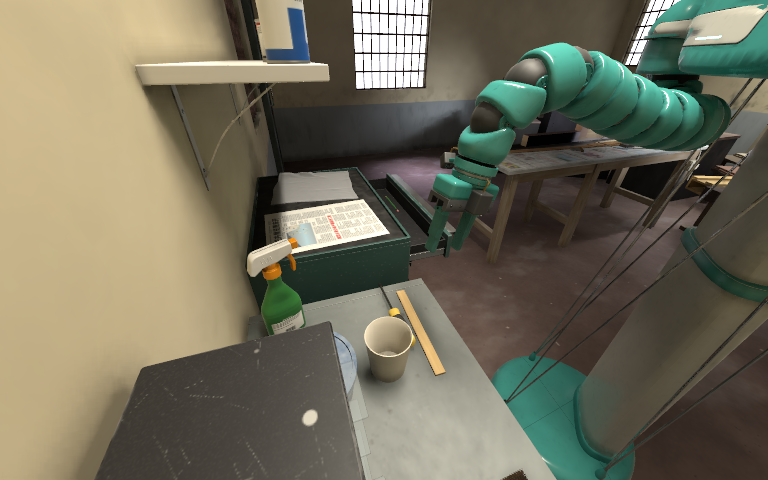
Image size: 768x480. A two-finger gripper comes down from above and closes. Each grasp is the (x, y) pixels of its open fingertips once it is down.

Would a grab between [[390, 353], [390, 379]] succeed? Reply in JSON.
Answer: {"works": true}

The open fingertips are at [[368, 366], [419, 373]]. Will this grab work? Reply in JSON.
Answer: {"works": false, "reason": "slips"}

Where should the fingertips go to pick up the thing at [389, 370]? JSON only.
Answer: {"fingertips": [[363, 365], [414, 362]]}

